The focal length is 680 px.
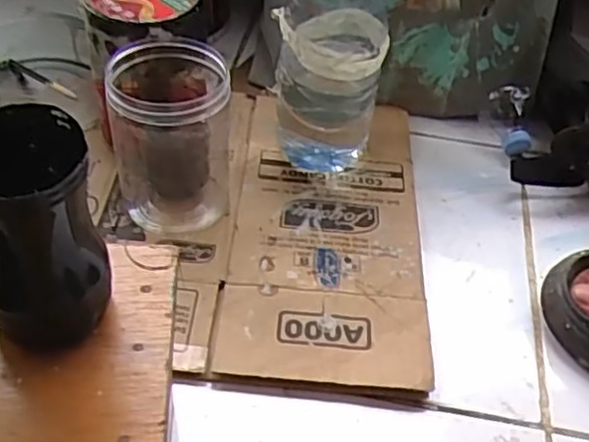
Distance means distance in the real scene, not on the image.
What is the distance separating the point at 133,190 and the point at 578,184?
39.7cm

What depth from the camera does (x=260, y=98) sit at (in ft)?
2.227

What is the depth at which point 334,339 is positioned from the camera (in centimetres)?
48.3

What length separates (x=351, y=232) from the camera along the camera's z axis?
0.562 metres

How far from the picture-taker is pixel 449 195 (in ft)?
2.001

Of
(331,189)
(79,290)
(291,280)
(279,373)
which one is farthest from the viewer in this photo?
(331,189)

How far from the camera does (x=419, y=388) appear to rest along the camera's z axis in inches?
18.03

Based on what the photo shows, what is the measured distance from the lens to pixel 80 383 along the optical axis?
307mm

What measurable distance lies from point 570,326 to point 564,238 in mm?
118

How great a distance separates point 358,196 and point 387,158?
0.205ft

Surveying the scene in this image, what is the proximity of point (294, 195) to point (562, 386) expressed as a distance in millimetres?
259

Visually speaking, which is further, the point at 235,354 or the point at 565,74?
the point at 565,74

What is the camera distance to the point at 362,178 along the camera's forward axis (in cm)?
61.2

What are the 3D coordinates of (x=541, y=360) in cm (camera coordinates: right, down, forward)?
(18.0, 10.2, 49.5)

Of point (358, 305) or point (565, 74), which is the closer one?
point (358, 305)

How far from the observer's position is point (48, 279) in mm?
300

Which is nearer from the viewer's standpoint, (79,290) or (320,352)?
(79,290)

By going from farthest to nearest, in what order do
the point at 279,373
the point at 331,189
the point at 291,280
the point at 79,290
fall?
the point at 331,189, the point at 291,280, the point at 279,373, the point at 79,290

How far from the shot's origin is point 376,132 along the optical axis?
65.2cm

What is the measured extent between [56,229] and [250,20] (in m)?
0.576

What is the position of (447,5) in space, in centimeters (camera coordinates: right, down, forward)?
(13.5, -19.1, 60.5)

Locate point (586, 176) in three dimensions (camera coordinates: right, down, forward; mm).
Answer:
(263, -40, 614)

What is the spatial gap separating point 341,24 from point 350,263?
0.719ft
